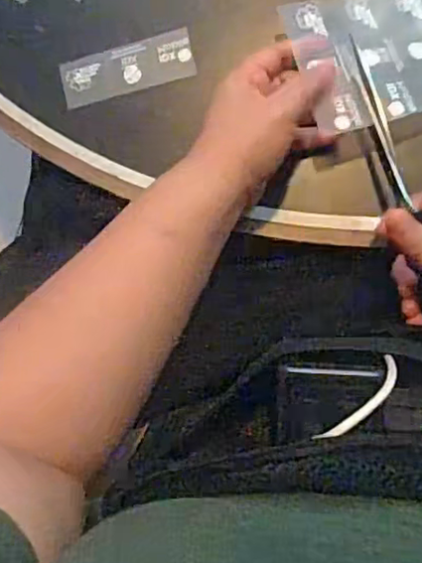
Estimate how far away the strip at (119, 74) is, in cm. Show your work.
Endpoints: (62, 87), (192, 51)
True size ≈ 10.2 cm
Apparent size = √((192 − 62)² + (87 − 51)²) = 135 px
Focal length ≈ 610 px
Depth = focal length × true size / apparent size = 610 × 10.2 / 135 = 46.1 cm
